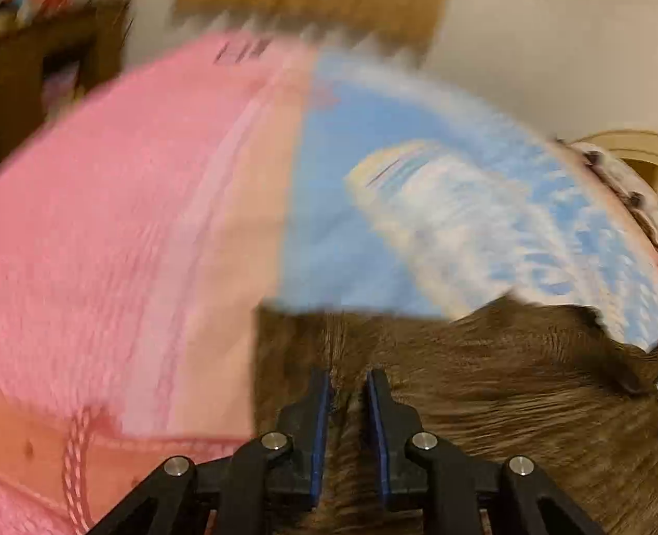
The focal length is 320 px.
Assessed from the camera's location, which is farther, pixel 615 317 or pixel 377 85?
pixel 377 85

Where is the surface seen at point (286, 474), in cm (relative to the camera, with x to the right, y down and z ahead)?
(-1.1, 4.9, 6.4)

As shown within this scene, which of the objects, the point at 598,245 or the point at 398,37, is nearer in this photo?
the point at 598,245

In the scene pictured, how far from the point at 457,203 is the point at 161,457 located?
31.4 cm

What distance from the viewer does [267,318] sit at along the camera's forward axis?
5.90 inches

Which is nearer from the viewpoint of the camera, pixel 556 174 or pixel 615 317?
pixel 615 317

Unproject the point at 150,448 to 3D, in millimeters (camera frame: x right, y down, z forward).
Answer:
(-72, 69, 96)

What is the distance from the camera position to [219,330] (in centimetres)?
14.1

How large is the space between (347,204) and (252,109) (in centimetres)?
18.7

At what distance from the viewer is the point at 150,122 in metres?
0.26

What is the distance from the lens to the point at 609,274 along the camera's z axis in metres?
0.33

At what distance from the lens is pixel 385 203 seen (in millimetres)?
256

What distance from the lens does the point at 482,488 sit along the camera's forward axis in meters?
0.06

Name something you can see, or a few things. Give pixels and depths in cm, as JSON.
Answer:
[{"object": "small brown knitted sweater", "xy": [523, 407], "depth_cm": 15.2}]

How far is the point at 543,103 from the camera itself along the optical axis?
1636mm

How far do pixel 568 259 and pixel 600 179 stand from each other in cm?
107.4

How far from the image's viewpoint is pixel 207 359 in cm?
13.0

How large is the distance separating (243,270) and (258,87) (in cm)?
34.3
